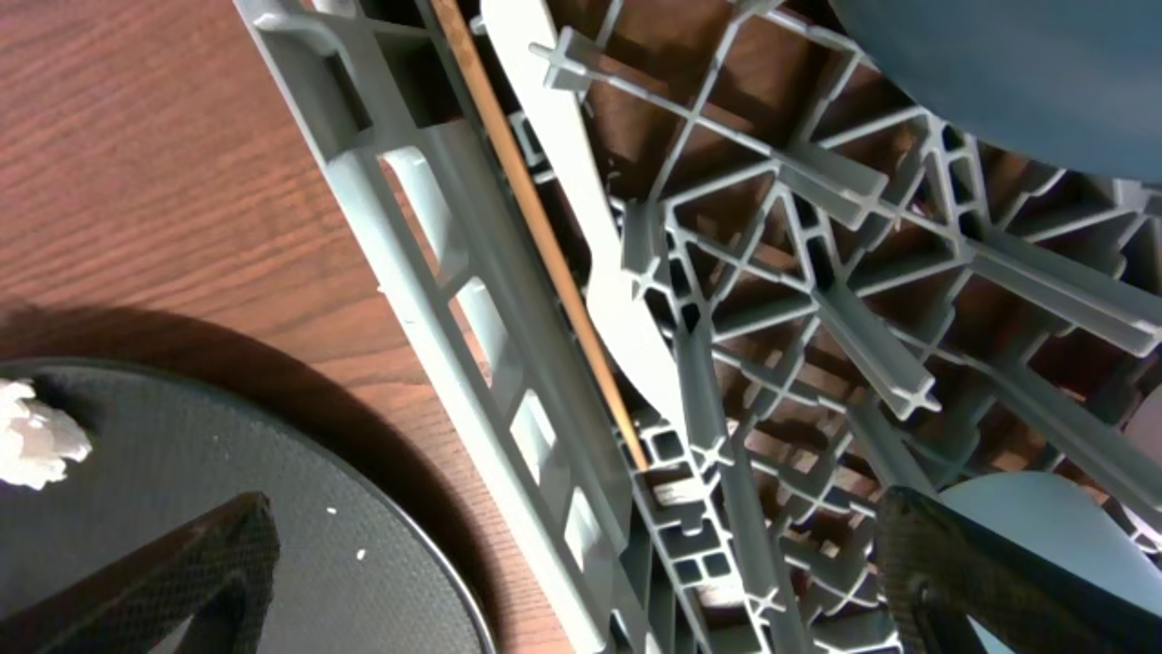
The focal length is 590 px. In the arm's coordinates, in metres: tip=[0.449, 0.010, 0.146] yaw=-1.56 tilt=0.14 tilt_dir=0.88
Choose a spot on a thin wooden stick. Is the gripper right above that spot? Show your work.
Thin wooden stick: pixel (458, 37)
Where the gripper would land: (613, 306)
Offset right in the picture ≈ -0.054 m
Offset up in the picture ≈ 0.090 m
Picture right, in the arm's axes = (cos(yaw), sin(yaw)) = (cos(-1.56), sin(-1.56)) = (0.011, -1.000)
Picture up, in the arm's axes = (-sin(yaw), cos(yaw)) = (1.000, 0.011)
Move = offset right * picture right + offset up * picture up = -0.054 * (0.011, -1.000) + 0.090 * (1.000, 0.011) = (0.089, 0.055) m
Goal = tip + move = (0.449, 0.010) + (0.089, 0.055) = (0.538, 0.065) m
Distance to move = sqrt(0.089^2 + 0.055^2) = 0.105 m
Lined up (within 0.02 m)? 0.105 >= 0.02, so no
